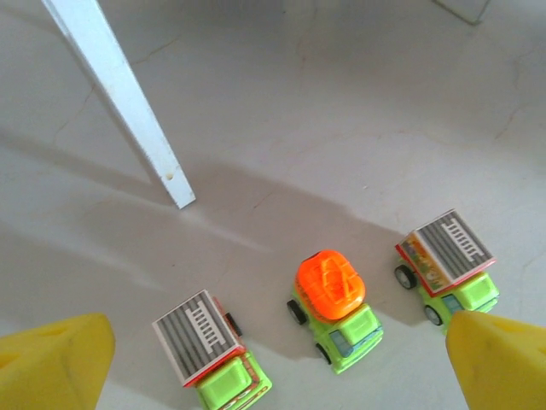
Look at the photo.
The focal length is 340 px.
Give me the depth of the orange-topped truck located at (333, 307). In mm, please. Just the number.
141
What's the range from the camera to the grey-topped truck located at (209, 350)? In mm, please. Just the number.
133
How far away from the viewer does the spot at pixel (514, 139) sit? In mm, please. Just the number.
223
what depth is the spot at pixel (367, 329) at
In mm, please. Just the number.
143
